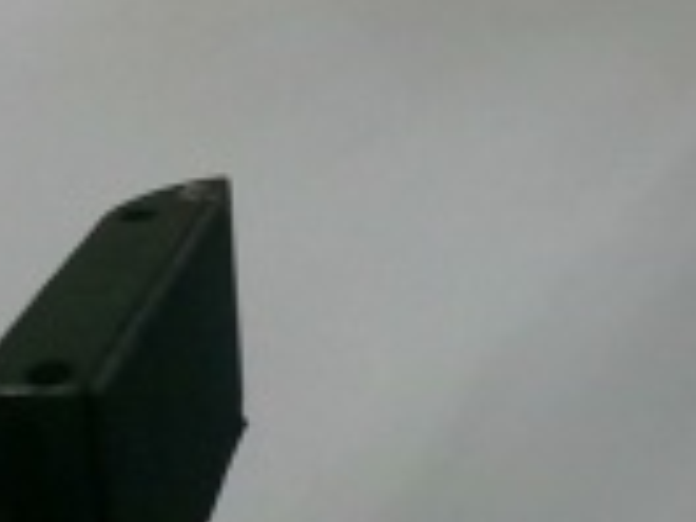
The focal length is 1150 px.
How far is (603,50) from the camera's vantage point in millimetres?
303

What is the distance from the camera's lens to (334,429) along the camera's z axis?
21.7 cm

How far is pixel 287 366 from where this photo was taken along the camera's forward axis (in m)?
0.226

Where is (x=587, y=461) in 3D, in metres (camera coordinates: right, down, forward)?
(0.046, 0.038, 0.215)

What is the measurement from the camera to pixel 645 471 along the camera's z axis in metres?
0.213

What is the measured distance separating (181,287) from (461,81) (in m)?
0.213

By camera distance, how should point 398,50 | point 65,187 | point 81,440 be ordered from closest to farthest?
point 81,440 → point 65,187 → point 398,50

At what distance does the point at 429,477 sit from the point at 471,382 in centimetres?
2.4

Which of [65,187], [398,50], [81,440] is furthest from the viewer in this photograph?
[398,50]

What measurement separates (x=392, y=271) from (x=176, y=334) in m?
0.160

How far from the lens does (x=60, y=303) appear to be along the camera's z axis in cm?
8.2

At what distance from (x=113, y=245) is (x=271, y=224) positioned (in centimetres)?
16.2

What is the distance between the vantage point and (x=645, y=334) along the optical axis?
0.236 metres

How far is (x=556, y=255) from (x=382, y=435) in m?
0.062

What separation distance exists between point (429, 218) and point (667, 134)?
7.0cm

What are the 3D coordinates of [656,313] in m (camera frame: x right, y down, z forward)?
(0.066, 0.011, 0.240)

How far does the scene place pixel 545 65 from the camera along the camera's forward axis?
0.297m

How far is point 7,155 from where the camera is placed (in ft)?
0.866

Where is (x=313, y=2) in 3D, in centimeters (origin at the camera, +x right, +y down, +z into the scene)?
(-0.9, -7.1, 31.2)

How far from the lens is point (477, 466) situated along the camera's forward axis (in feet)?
0.699

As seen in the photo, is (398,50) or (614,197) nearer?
(614,197)

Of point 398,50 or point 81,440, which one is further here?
point 398,50

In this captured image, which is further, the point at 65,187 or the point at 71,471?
the point at 65,187
